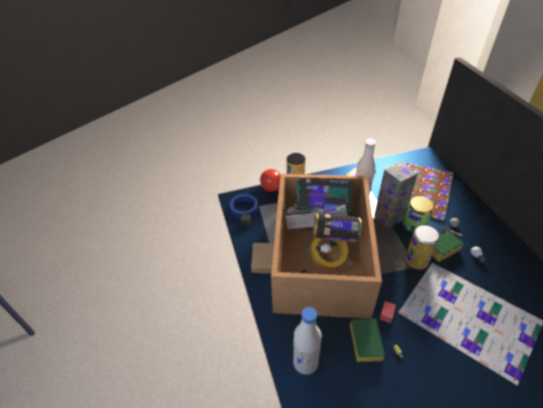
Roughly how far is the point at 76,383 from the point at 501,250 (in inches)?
73.32

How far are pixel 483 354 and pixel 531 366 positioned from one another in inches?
4.10

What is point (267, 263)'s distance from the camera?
45.77 inches

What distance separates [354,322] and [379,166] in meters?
0.685

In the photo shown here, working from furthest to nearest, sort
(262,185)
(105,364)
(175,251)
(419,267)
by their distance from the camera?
(175,251)
(105,364)
(262,185)
(419,267)

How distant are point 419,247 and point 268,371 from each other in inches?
43.01

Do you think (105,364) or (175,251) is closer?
(105,364)

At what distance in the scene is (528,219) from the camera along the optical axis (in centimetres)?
119.3

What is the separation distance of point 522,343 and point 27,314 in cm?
225.0

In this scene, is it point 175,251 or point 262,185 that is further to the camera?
point 175,251

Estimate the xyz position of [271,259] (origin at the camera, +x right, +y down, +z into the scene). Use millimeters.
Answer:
(-1, 165, 1172)

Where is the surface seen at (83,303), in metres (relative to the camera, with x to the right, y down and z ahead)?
(-1.031, 0.545, 2.142)

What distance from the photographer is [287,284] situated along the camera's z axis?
0.974m

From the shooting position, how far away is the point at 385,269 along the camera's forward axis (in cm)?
116.6

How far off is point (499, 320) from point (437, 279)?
17.6cm

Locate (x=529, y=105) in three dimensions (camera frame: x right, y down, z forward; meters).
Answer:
(0.711, -0.272, 1.120)

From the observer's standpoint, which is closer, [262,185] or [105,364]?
[262,185]

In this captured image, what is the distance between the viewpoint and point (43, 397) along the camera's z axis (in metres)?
1.789

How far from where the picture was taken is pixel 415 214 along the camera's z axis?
3.969 ft

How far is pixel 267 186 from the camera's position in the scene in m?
1.376

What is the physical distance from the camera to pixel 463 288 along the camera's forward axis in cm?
111.4

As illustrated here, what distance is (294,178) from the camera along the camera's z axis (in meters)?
1.217

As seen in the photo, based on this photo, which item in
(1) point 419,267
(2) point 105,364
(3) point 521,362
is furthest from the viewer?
(2) point 105,364
